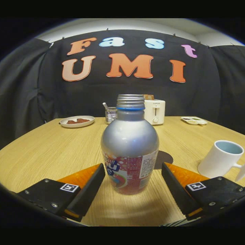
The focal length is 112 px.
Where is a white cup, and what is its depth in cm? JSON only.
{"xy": [221, 158], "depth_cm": 12.9}
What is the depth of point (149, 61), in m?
0.65
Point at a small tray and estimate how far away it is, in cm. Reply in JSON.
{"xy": [194, 121], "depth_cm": 58.8}
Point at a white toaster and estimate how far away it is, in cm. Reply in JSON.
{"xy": [155, 111], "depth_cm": 54.3}
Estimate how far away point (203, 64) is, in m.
0.63
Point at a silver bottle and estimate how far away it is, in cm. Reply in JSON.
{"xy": [130, 146], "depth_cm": 10.2}
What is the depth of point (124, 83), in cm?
71.5
